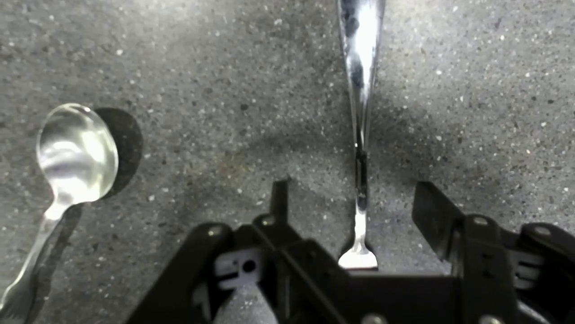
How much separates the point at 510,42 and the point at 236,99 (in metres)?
0.131

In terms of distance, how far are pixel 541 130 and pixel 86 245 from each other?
0.826ft

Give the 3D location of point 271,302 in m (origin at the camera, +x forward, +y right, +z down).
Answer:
(0.111, -0.006, 0.047)

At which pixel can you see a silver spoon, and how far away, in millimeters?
(76, 157), 155 millimeters

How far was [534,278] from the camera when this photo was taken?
114 millimetres

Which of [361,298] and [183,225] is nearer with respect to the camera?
[361,298]

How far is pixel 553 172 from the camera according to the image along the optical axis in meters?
0.172

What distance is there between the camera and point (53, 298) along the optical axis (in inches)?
7.92

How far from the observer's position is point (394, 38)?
0.153m

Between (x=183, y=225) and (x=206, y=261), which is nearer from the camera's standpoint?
(x=206, y=261)

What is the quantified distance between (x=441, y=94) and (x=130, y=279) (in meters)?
0.200

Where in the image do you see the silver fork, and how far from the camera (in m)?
(363, 58), 0.153 m

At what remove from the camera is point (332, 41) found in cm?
15.2

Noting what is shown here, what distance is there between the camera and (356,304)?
0.074 m

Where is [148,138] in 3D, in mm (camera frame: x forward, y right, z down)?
(168, -72, -12)

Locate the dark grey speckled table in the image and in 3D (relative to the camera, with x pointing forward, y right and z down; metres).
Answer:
(202,112), at (0.164, -0.044, -0.025)

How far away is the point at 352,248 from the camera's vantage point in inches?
7.34

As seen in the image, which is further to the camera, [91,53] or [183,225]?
[183,225]

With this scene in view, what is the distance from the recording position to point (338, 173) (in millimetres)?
174

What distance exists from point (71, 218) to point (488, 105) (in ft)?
0.744
